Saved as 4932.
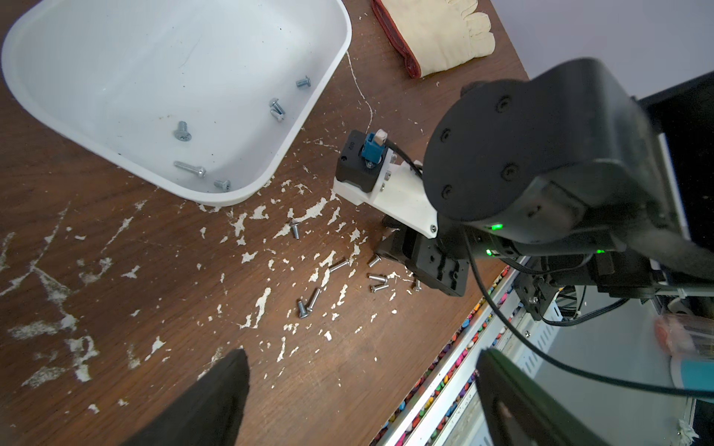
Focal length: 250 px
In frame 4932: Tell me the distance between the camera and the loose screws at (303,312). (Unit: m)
around 0.24 metres

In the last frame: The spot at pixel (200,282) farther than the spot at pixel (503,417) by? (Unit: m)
around 0.13 metres

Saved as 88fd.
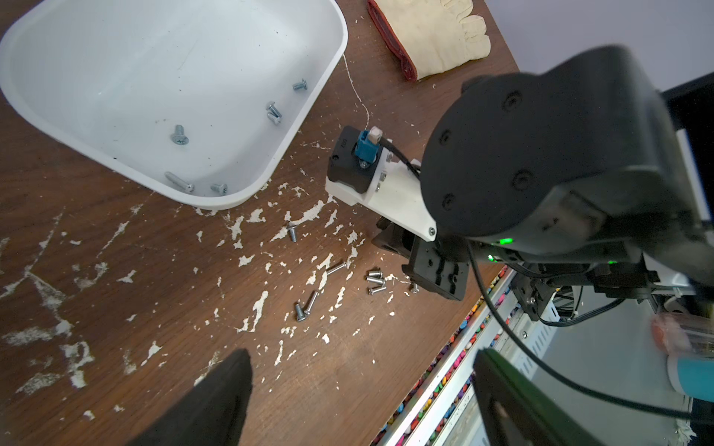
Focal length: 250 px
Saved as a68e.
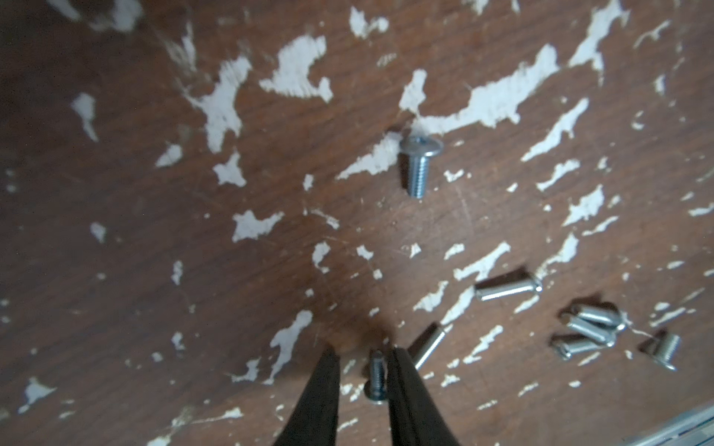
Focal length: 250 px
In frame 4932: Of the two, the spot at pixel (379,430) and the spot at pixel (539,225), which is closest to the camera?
the spot at pixel (539,225)

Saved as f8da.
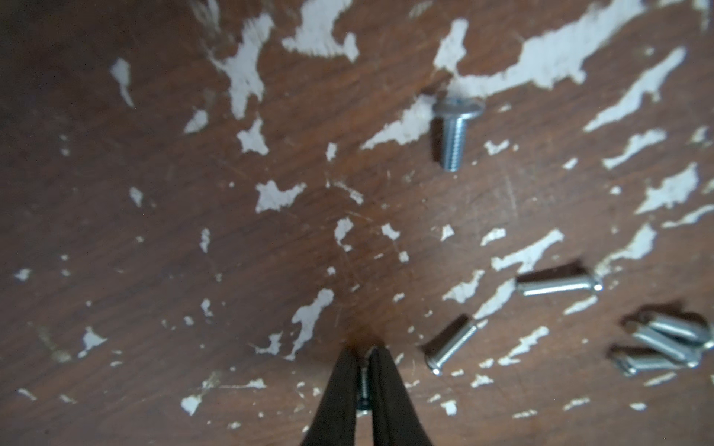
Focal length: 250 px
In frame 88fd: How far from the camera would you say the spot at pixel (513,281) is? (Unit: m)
around 0.39 metres

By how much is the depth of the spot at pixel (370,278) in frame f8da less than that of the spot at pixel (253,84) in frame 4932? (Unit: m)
0.18 metres

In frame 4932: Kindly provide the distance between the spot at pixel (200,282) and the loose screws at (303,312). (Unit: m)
around 0.09 metres

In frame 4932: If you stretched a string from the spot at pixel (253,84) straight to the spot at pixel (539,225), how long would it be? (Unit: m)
around 0.28 metres

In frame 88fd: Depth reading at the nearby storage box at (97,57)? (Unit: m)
around 0.21 metres

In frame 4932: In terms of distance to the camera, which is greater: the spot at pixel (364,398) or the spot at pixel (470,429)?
the spot at pixel (470,429)

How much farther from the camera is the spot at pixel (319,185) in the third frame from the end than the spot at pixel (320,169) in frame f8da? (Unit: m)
0.21 metres

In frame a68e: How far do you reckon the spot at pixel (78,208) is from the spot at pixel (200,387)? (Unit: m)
around 0.07 metres

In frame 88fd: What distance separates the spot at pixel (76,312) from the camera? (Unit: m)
around 0.18 metres

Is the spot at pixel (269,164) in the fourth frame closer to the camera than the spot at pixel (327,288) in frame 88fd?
yes

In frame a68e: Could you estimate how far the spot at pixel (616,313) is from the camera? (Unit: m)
around 0.10 metres

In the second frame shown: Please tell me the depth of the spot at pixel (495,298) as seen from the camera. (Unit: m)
around 0.37 metres

